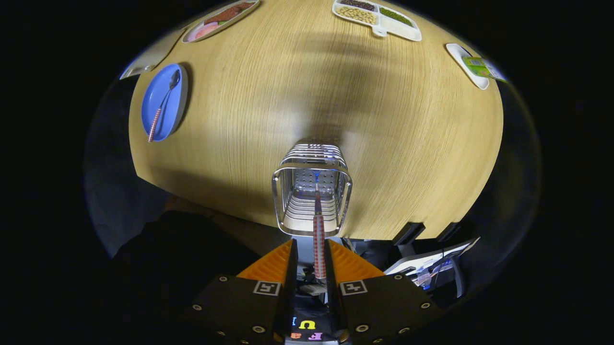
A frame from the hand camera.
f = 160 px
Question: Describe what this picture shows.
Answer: A wide-angle view looks down past a gripper at a wood-grain table with a metal wire basket near its front edge and dishes of food around the far side.

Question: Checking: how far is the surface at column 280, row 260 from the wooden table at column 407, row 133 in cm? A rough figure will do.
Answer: 24 centimetres

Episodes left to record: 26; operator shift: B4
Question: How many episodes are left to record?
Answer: There are 26 episodes left to record.

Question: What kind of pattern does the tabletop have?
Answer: The tabletop has a light wood-grain pattern.

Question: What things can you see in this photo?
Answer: I can see a table, a metal wire basket, a blue plate with a utensil, several dishes of food, and a gripper.

